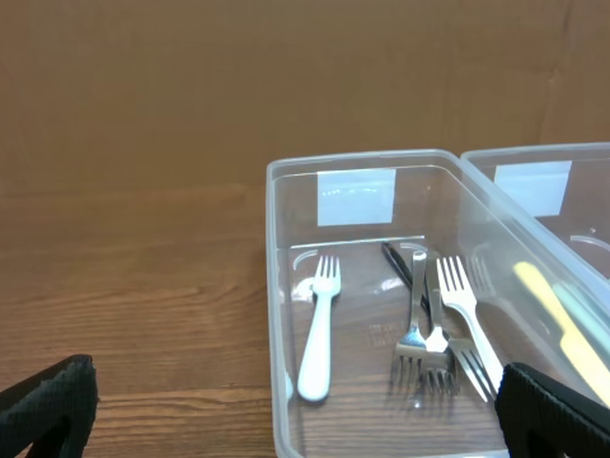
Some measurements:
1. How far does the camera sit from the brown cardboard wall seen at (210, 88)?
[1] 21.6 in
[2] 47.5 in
[1]
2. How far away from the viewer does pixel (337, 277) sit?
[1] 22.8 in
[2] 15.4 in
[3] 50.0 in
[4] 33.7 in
[2]
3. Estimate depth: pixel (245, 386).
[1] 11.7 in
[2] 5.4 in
[1]
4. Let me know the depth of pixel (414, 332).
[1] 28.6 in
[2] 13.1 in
[2]
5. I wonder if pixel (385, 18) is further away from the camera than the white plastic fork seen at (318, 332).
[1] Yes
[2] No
[1]
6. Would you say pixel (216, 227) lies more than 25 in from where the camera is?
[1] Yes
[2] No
[2]
